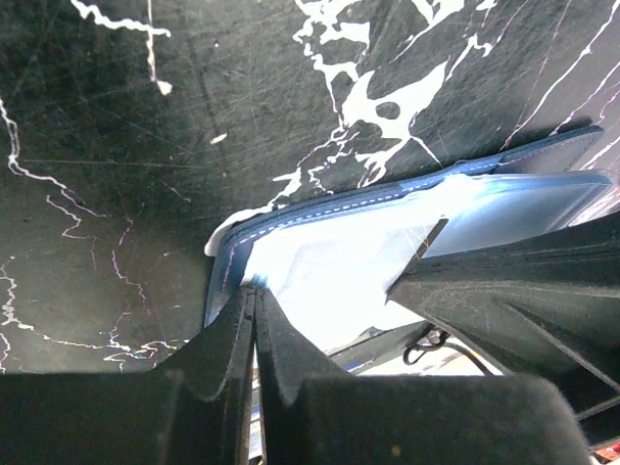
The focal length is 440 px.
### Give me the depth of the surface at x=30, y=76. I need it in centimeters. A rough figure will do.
6

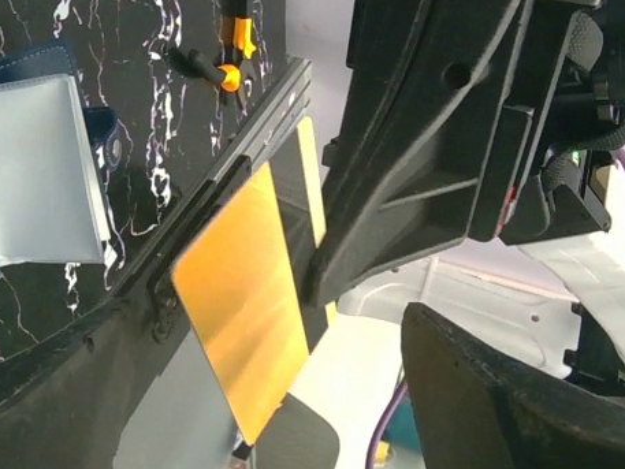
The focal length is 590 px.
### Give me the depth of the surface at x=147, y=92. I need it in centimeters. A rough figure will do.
41

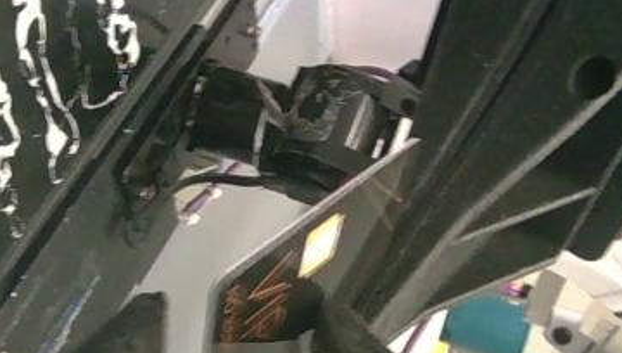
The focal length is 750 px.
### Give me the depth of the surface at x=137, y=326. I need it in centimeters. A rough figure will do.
12

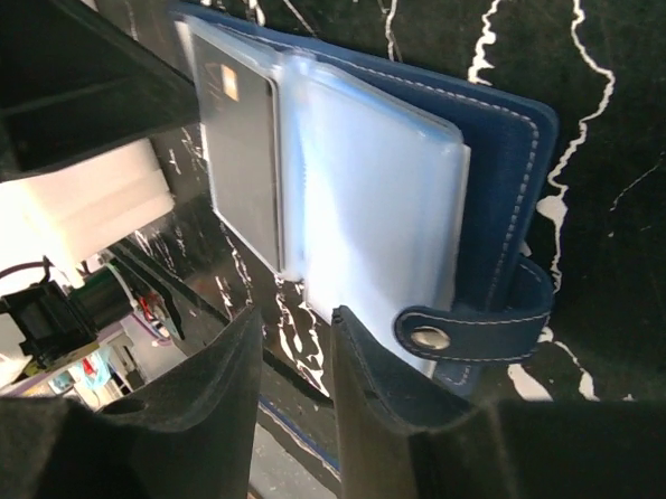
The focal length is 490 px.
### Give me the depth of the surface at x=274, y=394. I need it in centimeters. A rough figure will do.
39

